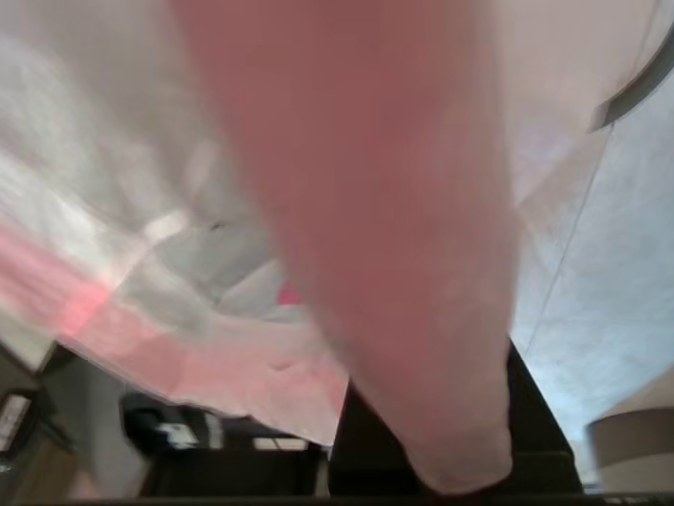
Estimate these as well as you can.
Is the spot at (529, 232) more in the foreground than the spot at (672, 81)? True or false?

false

Camera-wise, the spot at (668, 167) or the spot at (647, 437), which is closer?

the spot at (668, 167)

Depth to the spot at (666, 201), please. (in cm)

54.8 cm

